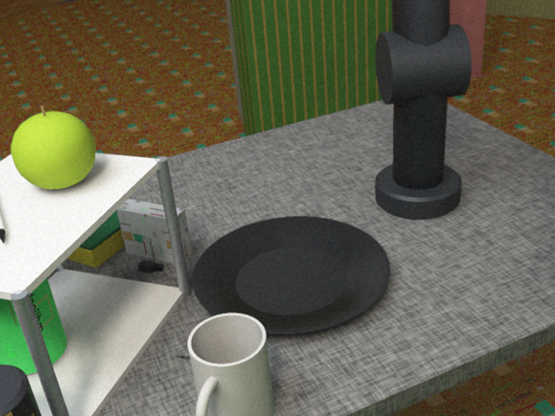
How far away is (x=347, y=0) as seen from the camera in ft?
7.868

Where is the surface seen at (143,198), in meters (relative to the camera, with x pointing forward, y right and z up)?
(1.048, -0.205, 0.015)

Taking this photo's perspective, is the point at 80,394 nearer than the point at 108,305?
Yes

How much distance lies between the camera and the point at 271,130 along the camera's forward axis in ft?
4.015

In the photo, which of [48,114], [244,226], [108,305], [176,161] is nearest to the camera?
[48,114]

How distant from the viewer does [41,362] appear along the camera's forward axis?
0.576 metres

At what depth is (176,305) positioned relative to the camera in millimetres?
811

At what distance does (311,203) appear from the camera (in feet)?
3.263

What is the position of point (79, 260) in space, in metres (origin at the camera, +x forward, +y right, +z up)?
(0.903, -0.261, -0.069)

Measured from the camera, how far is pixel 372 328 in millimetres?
752

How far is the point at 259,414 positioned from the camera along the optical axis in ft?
2.058

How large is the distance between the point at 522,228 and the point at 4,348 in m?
0.641

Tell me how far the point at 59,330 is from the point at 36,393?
69mm

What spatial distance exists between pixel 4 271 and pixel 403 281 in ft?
1.485

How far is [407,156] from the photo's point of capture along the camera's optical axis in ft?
3.001

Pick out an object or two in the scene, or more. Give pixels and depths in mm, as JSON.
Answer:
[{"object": "plate", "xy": [292, 273], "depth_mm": 844}, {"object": "mug", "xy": [234, 381], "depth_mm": 594}, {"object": "plug", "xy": [149, 266], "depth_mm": 870}]

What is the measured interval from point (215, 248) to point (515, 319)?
372 millimetres
